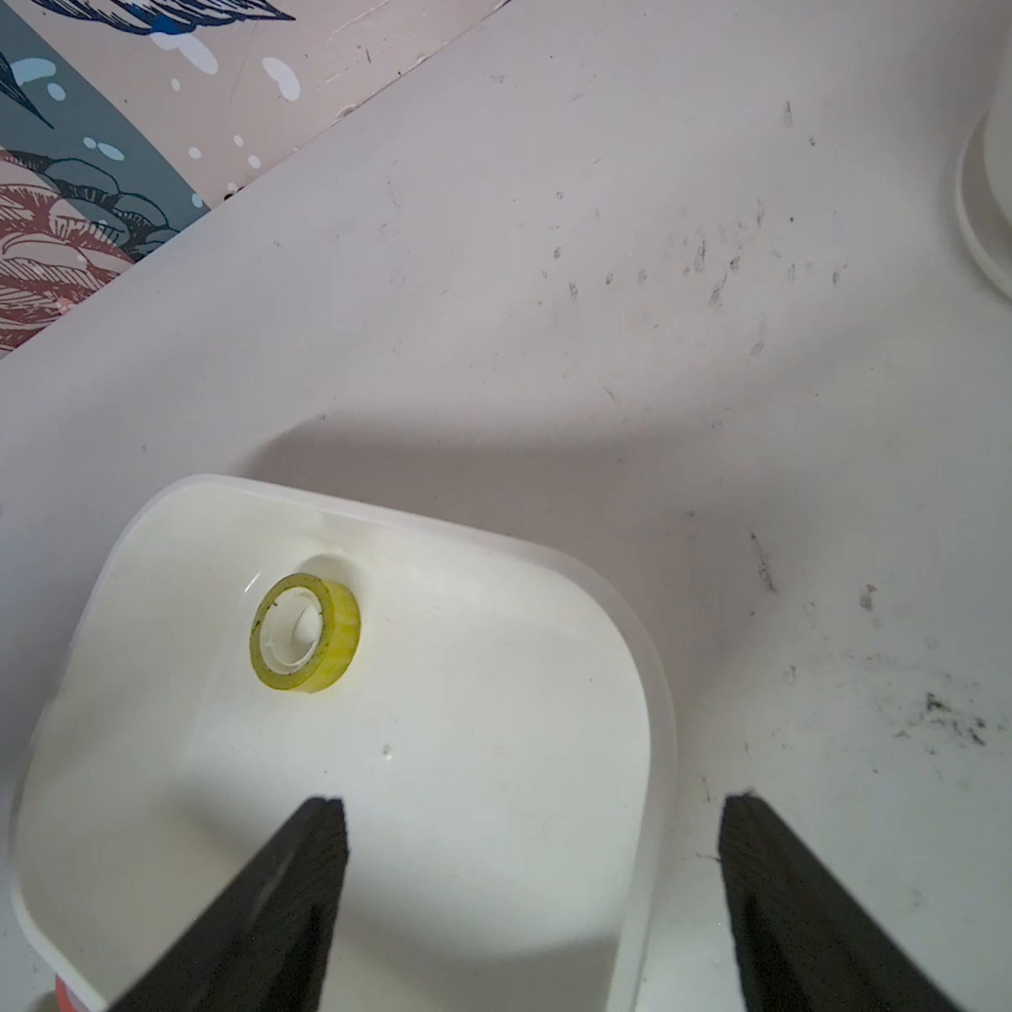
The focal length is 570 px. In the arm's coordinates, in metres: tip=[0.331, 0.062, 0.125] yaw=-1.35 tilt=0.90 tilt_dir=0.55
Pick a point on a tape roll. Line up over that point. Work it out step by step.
Tape roll: pixel (308, 620)
Where the gripper would land: (657, 781)
Error right in the picture ≈ -0.161 m
Error up in the picture ≈ 0.061 m
Picture right, in the arm's axes = (cos(yaw), sin(yaw)) = (cos(-1.35), sin(-1.35)) = (0.219, -0.976)
Picture up, in the arm's axes = (-sin(yaw), cos(yaw)) = (0.976, 0.219)
Move = error right × picture right + error up × picture up = -0.161 × (0.219, -0.976) + 0.061 × (0.976, 0.219) = (0.024, 0.170) m
Goal = tip + move = (0.331, 0.062) + (0.024, 0.170) = (0.355, 0.232) m
Distance to move = √(0.024² + 0.170²) = 0.172 m
Lined up before the move (within 0.02 m)? 0.172 ≥ 0.02, so no
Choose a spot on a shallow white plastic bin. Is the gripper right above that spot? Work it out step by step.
Shallow white plastic bin: pixel (487, 740)
Where the gripper would land: (657, 781)
Error right in the picture ≈ -0.064 m
Error up in the picture ≈ 0.012 m
Picture right, in the arm's axes = (cos(yaw), sin(yaw)) = (cos(-1.35), sin(-1.35)) = (0.219, -0.976)
Picture up, in the arm's axes = (-sin(yaw), cos(yaw)) = (0.976, 0.219)
Move = error right × picture right + error up × picture up = -0.064 × (0.219, -0.976) + 0.012 × (0.976, 0.219) = (-0.002, 0.065) m
Goal = tip + move = (0.331, 0.062) + (-0.002, 0.065) = (0.329, 0.127) m
Distance to move = √((-0.002)² + 0.065²) = 0.065 m
Lined up (within 0.02 m)? 0.065 ≥ 0.02, so no
